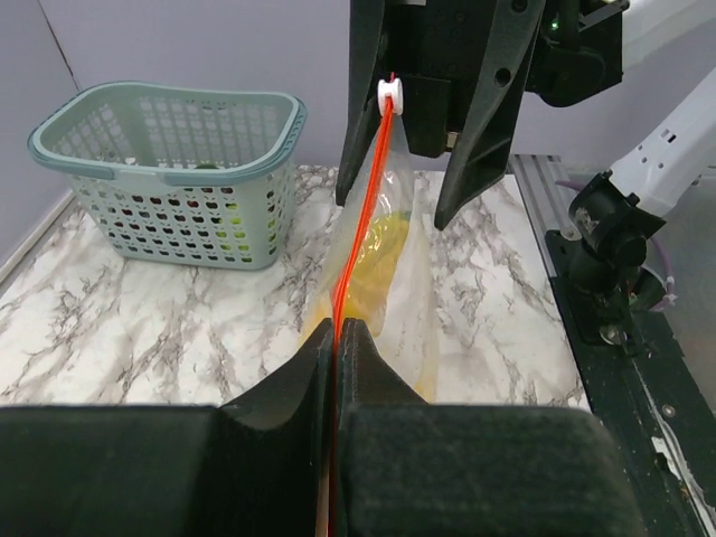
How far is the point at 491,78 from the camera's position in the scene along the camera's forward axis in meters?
0.216

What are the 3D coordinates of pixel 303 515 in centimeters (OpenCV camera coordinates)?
(-0.9, 3.6, 6.5)

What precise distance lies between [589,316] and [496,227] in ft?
0.625

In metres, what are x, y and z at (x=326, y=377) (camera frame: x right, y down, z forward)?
(-0.008, 0.023, 0.097)

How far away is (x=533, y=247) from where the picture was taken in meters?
0.630

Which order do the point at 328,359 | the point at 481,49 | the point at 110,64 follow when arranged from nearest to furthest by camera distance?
the point at 328,359, the point at 481,49, the point at 110,64

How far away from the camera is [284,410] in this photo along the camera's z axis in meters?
0.072

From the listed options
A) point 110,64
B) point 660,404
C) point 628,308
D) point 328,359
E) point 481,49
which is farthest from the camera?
point 110,64

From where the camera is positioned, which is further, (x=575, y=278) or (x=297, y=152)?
(x=297, y=152)

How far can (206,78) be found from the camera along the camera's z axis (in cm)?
71.0

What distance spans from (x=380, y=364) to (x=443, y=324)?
44.3cm

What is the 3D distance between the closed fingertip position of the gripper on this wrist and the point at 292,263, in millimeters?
459

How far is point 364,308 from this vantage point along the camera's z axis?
0.155 metres

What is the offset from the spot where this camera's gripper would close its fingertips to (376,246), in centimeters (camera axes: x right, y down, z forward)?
(1.3, -2.9, 2.0)

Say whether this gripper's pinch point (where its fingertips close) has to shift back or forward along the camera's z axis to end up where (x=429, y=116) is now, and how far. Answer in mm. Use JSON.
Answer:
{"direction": "forward", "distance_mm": 120}

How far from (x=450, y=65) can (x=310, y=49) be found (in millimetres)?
492

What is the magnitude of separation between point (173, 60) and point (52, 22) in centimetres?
18.0

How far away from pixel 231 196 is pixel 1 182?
36.6 centimetres

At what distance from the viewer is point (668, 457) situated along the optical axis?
423 mm

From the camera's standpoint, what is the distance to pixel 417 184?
73.4 cm

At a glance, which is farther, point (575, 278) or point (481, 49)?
point (575, 278)

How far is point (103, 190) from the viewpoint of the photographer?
1.614 ft

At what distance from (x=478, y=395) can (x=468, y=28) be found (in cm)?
35.8

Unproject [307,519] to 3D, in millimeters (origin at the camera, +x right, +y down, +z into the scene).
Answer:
(-9, 38, 68)

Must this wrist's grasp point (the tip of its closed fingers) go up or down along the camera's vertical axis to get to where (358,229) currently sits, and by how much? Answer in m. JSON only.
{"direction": "up", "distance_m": 0.034}

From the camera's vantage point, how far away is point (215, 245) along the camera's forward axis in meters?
0.541
